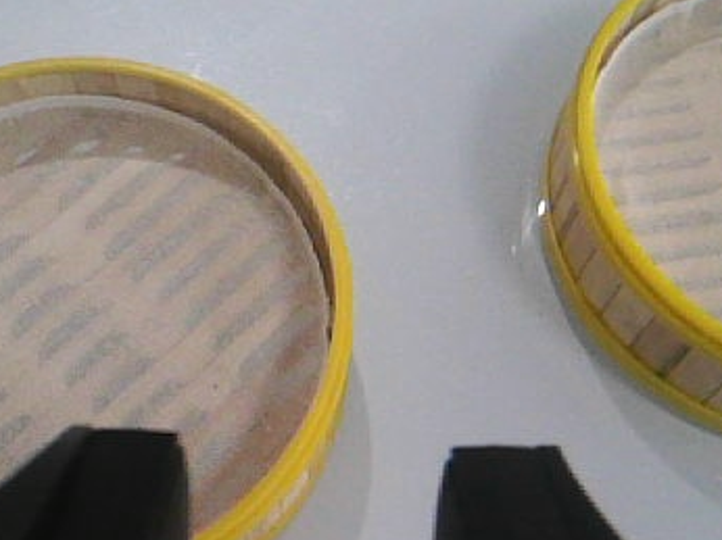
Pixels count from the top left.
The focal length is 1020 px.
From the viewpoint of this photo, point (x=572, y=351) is 0.451 metres away.
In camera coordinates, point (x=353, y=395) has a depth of 0.436 metres.
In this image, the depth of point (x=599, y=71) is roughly 0.445 metres.
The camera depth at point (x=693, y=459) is 0.433 metres.
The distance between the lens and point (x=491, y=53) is 0.519 metres.
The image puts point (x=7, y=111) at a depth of 0.436 metres.
